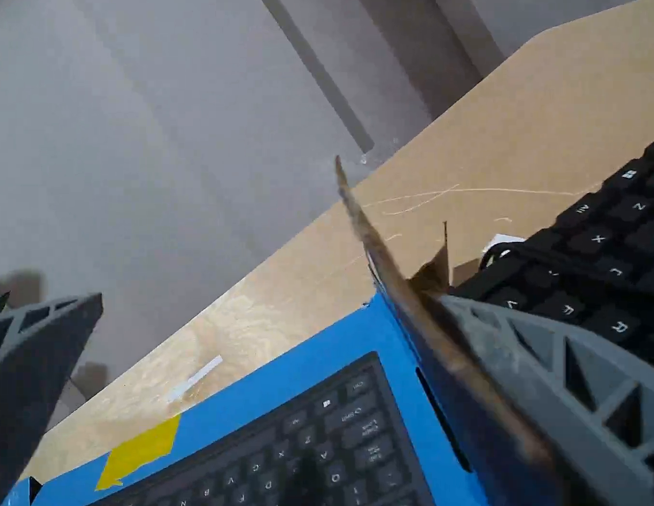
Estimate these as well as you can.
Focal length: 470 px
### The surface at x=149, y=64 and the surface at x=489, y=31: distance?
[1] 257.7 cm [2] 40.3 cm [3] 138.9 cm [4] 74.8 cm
3

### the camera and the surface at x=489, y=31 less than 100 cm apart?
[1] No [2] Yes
1

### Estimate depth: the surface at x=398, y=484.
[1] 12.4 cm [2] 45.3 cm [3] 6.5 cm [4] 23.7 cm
1

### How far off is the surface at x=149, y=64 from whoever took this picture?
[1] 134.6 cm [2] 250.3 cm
1

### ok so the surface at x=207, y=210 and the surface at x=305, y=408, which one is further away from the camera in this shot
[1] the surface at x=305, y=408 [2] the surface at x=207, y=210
2

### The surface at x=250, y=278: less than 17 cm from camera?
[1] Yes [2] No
2

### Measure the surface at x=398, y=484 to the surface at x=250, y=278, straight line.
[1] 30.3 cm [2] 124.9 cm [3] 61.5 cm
1

